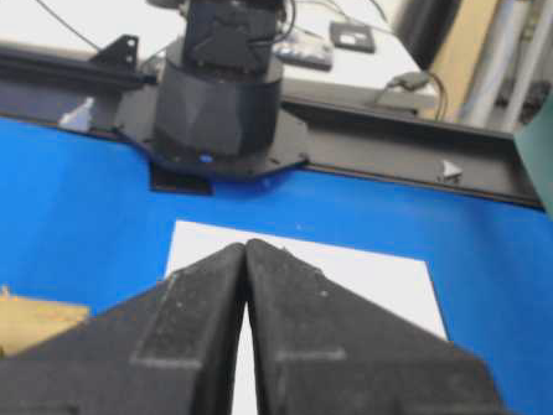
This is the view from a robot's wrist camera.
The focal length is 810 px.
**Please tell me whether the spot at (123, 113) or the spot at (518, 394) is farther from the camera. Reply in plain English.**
Between the spot at (123, 113) and the spot at (518, 394), the greater distance from the camera belongs to the spot at (123, 113).

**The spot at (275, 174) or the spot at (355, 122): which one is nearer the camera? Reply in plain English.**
The nearer to the camera, of the spot at (275, 174) and the spot at (355, 122), is the spot at (275, 174).

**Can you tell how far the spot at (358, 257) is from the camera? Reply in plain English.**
The distance from the camera to the spot at (358, 257) is 67.5cm.

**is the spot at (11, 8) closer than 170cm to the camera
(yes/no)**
Yes.

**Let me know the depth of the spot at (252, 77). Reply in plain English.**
From where the picture was taken, the spot at (252, 77) is about 72.9cm away.

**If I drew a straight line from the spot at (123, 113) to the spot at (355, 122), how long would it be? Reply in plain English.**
The vector from the spot at (123, 113) to the spot at (355, 122) has a length of 27.1cm.

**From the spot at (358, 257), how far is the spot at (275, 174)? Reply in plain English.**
The actual distance between the spot at (358, 257) and the spot at (275, 174) is close to 13.5cm.

